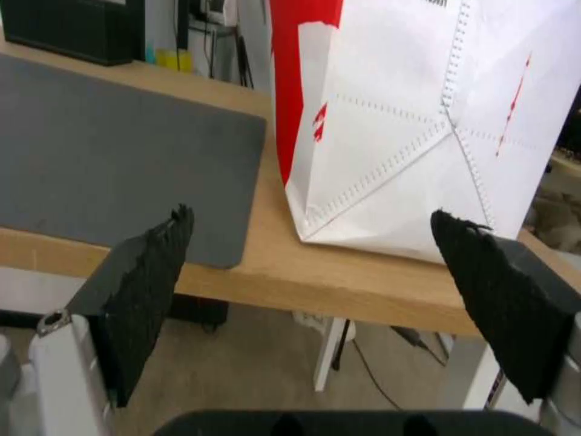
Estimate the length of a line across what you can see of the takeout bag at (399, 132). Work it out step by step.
Physical size ≈ 23.2 cm
Opposite edges: (276, 132), (561, 132)
Size in pixels = 561 - 276 = 285 px
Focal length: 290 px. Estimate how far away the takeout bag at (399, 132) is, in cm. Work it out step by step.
Depth = focal length * physical size / size in pixels = 290 * 23.2 / 285 = 23.6 cm
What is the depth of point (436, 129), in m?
0.220
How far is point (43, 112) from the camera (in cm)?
35.0
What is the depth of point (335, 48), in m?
0.211
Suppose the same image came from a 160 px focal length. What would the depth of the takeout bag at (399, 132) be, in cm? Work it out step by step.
Depth = focal length * physical size / size in pixels = 160 * 23.2 / 285 = 13.0 cm
